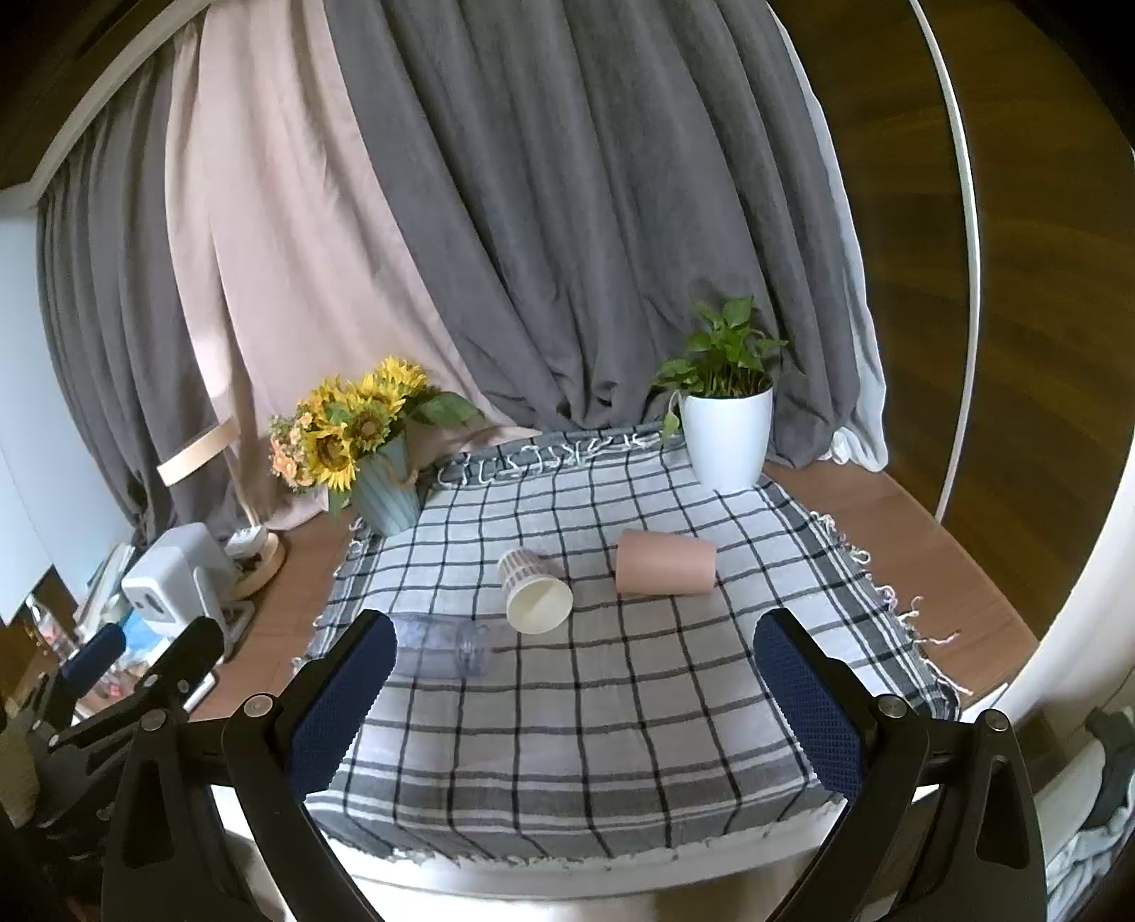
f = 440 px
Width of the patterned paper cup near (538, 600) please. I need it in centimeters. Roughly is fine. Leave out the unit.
7
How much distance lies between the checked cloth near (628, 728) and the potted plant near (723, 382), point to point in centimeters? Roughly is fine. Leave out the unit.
45
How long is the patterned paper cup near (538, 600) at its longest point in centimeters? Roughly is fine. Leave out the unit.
10
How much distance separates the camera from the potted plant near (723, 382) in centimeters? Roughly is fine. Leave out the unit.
57
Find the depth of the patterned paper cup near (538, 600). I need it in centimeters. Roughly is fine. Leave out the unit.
45
